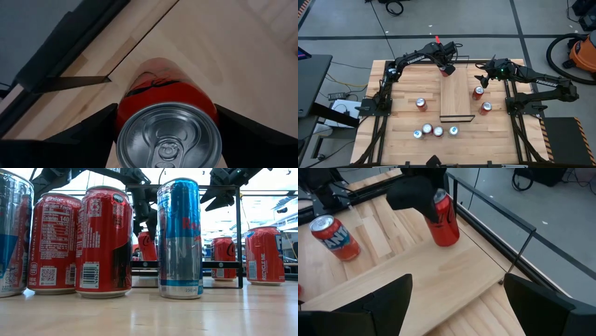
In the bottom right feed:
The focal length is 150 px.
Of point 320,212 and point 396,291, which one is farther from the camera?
point 320,212

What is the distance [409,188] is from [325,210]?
0.535 metres

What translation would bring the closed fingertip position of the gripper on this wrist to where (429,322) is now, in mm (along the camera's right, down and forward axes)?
(-41, 111, 174)

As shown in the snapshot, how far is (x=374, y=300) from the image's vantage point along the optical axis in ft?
0.219

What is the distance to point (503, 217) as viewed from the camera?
1691 mm

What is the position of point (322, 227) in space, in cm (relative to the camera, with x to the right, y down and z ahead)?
(-28.3, -6.0, 34.5)

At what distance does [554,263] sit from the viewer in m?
1.314

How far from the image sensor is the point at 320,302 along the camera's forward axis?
318 mm

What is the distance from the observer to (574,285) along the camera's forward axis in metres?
1.186

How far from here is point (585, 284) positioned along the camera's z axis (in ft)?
3.881

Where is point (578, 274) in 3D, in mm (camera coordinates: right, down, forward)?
(1100, 174, 1239)

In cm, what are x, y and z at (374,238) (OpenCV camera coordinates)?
(-22.7, -4.6, 48.2)

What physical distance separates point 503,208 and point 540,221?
65.64 inches

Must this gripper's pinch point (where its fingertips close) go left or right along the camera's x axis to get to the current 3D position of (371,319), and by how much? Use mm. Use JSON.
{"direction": "left", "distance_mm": 40}

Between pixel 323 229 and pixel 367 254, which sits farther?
pixel 367 254

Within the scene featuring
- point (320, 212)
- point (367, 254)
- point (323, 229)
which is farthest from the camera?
point (320, 212)

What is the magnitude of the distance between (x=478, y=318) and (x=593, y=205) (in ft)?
7.359

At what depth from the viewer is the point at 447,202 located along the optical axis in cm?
29.3

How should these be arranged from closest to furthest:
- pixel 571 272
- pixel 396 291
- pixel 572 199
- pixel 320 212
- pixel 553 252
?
pixel 396 291, pixel 320 212, pixel 571 272, pixel 553 252, pixel 572 199

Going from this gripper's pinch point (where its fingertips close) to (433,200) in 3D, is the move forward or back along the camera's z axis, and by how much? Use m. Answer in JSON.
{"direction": "forward", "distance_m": 0.161}

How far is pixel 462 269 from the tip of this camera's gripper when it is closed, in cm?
24.1

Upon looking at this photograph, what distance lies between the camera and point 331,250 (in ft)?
1.271

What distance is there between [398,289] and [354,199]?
0.653m

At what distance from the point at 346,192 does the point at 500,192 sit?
1.855 metres

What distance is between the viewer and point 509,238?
1.507m

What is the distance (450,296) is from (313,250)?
18.00 inches

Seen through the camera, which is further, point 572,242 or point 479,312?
point 572,242
